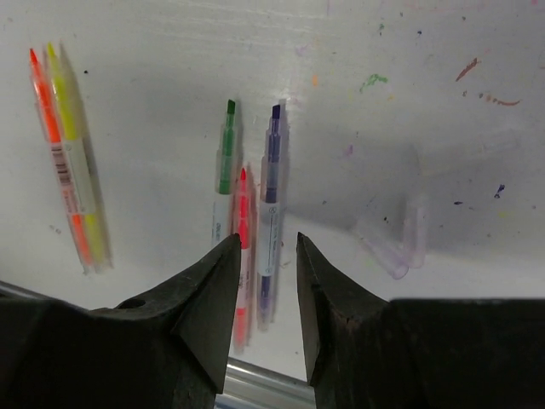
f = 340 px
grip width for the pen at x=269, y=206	1.1 centimeters.
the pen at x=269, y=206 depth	17.1 centimeters.
